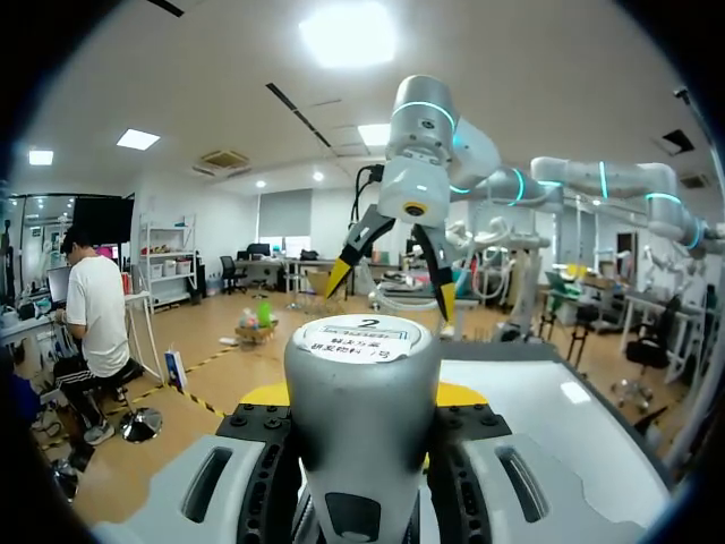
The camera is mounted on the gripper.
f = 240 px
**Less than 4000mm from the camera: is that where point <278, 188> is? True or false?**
False.

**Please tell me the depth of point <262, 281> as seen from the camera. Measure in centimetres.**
514.3cm.

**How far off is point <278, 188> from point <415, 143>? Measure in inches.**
221.2in.

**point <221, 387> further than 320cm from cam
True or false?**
False.

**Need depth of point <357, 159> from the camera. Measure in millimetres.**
3709mm.

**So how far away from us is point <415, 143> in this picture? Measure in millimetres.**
268mm.

